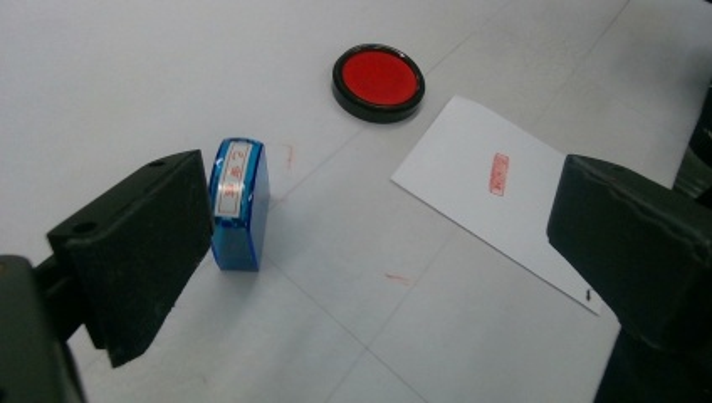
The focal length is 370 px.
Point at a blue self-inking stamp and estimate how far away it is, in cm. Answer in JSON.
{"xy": [239, 177], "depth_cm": 15.7}
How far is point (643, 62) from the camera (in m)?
0.349
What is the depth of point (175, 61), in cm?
26.1
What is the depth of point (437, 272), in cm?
21.1
